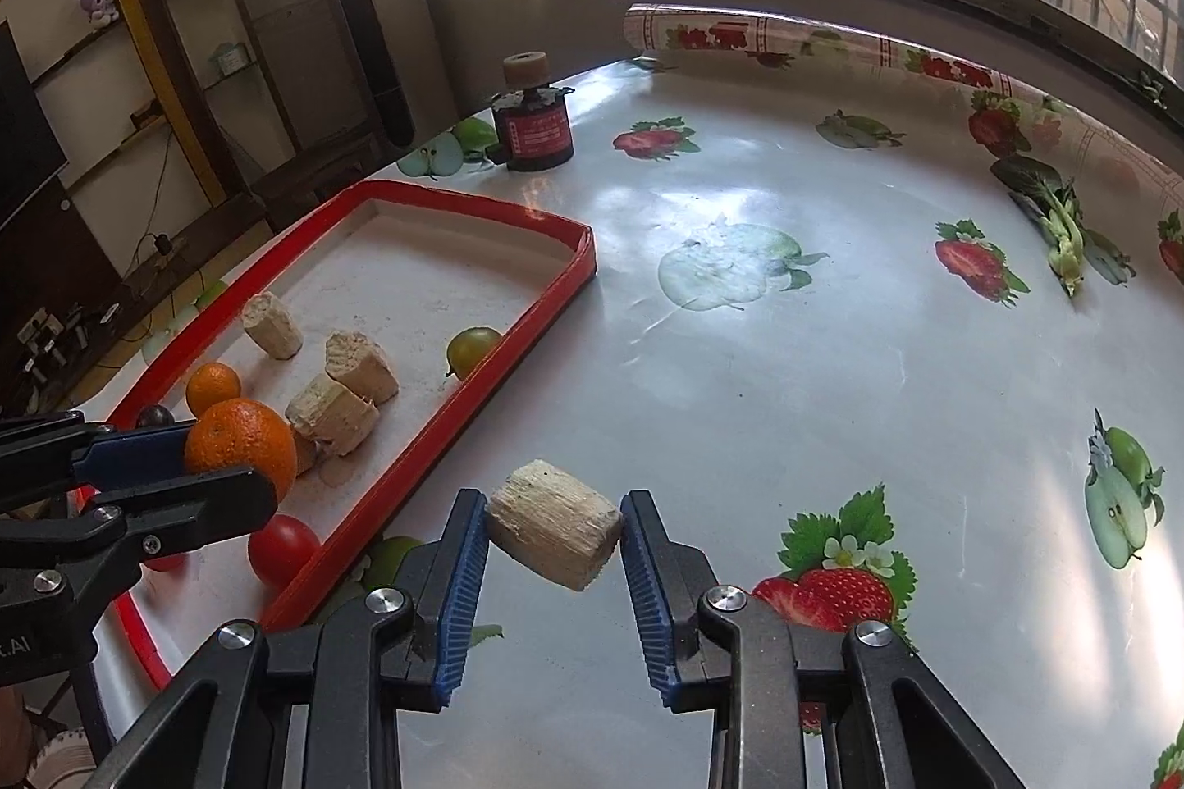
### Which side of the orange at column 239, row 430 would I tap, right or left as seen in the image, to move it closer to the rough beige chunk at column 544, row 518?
left

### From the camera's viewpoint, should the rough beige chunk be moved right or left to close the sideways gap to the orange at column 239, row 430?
left

